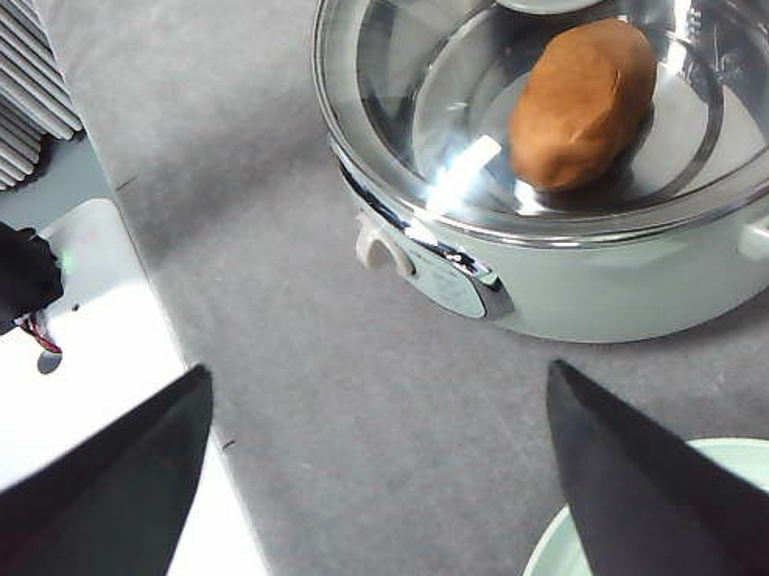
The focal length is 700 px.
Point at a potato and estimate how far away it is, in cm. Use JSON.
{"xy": [582, 105], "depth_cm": 32.0}
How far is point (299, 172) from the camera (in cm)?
48.3
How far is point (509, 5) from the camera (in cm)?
27.7
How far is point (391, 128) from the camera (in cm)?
34.3
